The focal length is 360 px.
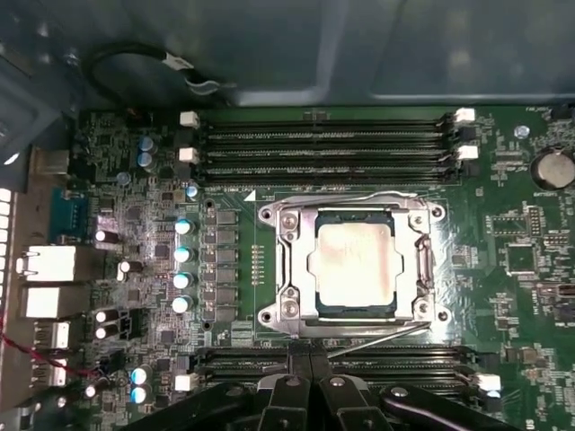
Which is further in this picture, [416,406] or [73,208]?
[73,208]

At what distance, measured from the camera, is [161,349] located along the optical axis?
0.622 feet

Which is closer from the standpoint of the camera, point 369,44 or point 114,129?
point 369,44

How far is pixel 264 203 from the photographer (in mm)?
199

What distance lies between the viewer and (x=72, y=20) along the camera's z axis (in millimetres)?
136

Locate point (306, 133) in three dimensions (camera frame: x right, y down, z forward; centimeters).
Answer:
(1.2, -4.9, 20.3)

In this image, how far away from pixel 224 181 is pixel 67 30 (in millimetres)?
95

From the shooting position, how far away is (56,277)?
166mm

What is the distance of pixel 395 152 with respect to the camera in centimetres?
20.1

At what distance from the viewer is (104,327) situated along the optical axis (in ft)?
0.592

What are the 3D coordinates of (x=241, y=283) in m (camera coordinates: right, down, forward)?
(-0.024, 0.035, 0.193)

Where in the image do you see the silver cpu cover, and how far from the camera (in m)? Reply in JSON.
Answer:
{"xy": [422, 268], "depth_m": 0.188}

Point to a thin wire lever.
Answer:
(350, 198)

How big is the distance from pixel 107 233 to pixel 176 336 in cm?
6.6

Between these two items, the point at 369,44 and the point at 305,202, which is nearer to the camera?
the point at 369,44

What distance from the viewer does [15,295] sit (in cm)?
16.3

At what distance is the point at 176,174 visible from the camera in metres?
0.202

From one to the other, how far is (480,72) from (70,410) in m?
0.271

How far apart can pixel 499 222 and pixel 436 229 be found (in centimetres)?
3.6
